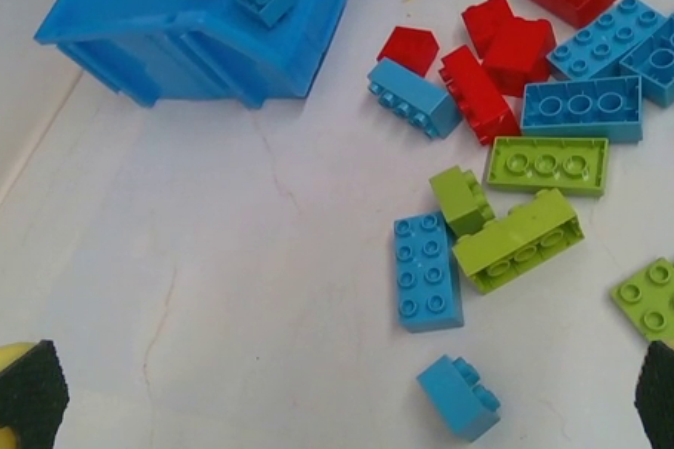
Question: With the gripper opened to 57 millimetres, will the small light blue brick located at (458,397) fit between the fingers?
Answer: yes

Question: Okay, and how long is the small light blue brick located at (458,397)? I need it in mm. Leave out the unit.
Answer: 42

